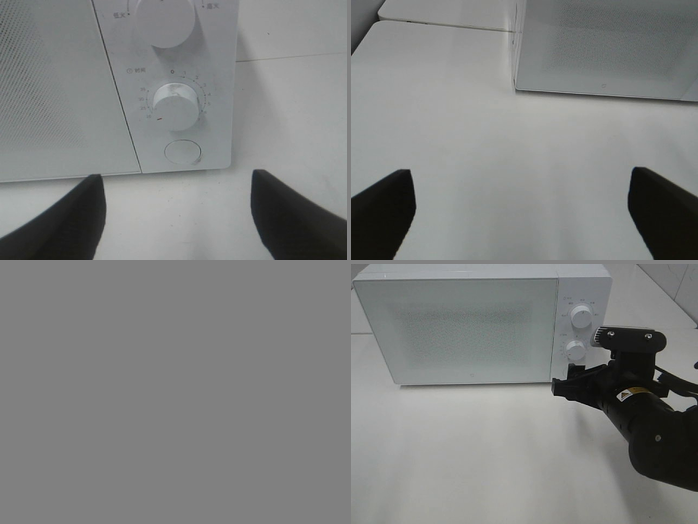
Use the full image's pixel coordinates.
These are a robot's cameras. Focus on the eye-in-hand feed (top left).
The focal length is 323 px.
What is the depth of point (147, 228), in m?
0.27
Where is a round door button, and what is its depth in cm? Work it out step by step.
Location: (182, 152)
Edge pixels: (164, 152), (200, 152)
Apparent size = 200 − 164 = 36 px
Real size ≈ 3.2 cm
Depth = focal length × real size ÷ apparent size = 323 × 3.2 ÷ 36 = 28.7 cm
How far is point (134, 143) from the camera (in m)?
0.28
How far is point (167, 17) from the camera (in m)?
0.20
